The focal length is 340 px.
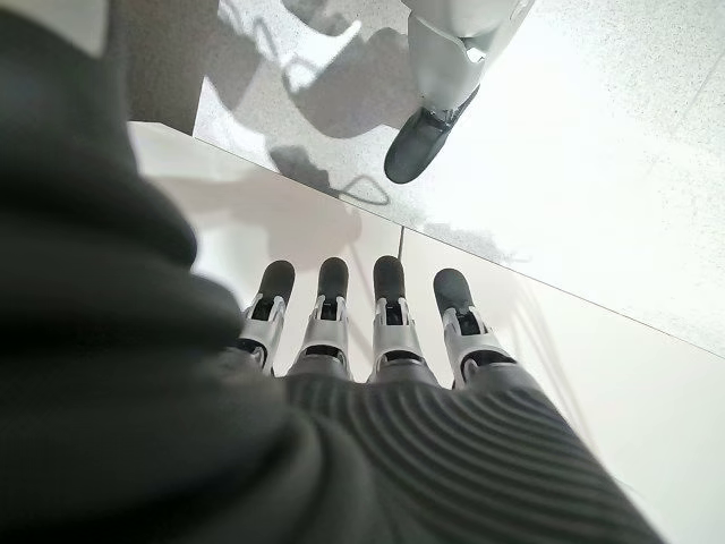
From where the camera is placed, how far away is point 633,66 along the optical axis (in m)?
0.424

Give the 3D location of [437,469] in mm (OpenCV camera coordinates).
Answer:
(18, 33, 56)

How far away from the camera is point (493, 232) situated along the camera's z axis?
1.705ft

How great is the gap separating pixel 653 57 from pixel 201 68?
635mm

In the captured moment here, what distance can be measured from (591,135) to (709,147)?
0.149m

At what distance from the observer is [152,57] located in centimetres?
55.3

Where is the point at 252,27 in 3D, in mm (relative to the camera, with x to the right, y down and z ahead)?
(-121, -370, 505)

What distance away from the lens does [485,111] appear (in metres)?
0.476

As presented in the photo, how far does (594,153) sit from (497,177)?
125 mm

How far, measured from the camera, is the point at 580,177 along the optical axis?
1.556ft

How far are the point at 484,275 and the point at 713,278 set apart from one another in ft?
1.158

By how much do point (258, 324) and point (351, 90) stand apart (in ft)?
1.631

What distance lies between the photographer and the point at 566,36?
1.412 ft

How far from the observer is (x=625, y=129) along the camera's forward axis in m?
0.448

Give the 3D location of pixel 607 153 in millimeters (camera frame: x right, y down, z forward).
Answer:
(378, -166, 460)

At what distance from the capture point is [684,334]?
504mm

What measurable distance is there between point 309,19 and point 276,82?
0.095 metres

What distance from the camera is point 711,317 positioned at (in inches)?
19.05
